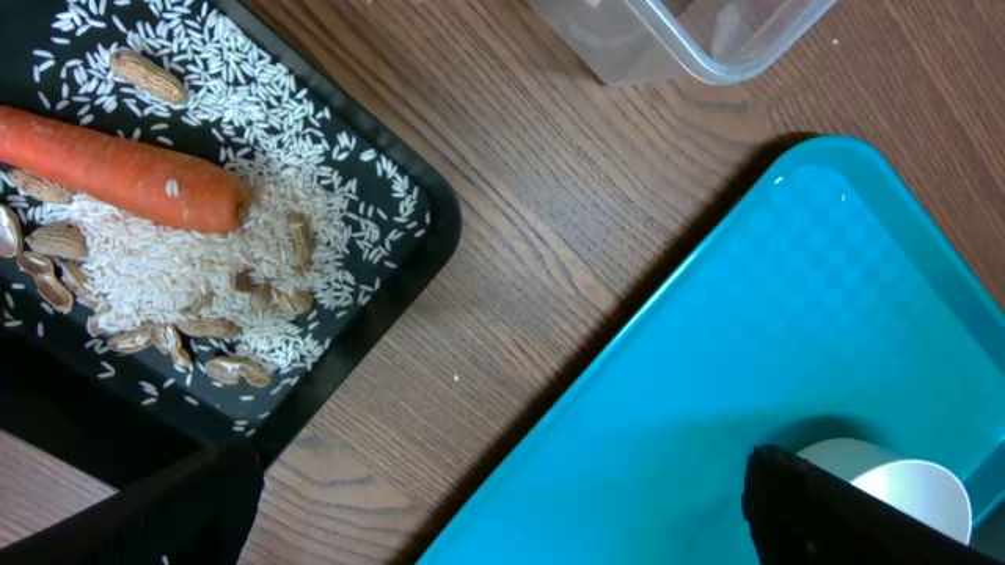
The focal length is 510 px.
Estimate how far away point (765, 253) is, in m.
0.285
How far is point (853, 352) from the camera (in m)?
0.312
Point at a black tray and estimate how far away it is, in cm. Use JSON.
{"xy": [74, 413], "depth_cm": 22.2}
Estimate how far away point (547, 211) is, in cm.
26.0
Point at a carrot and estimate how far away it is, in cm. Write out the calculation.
Position in the image: (168, 187)
Endpoints: (110, 203), (127, 140)
Apparent size = √((127 - 110)² + (203 - 140)²) = 65 px
True size ≈ 2.6 cm
Depth = focal length · true size / apparent size = 510 · 2.6 / 65 = 20.4 cm
